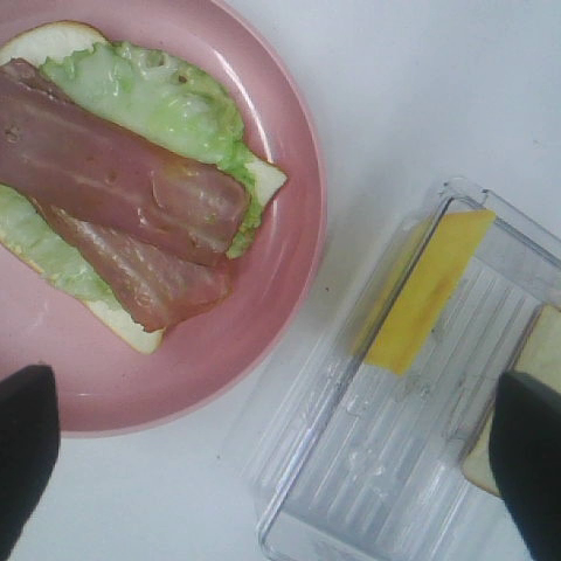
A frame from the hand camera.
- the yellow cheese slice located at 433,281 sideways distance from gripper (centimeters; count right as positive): 6.7
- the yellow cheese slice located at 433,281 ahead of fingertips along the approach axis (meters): 0.126
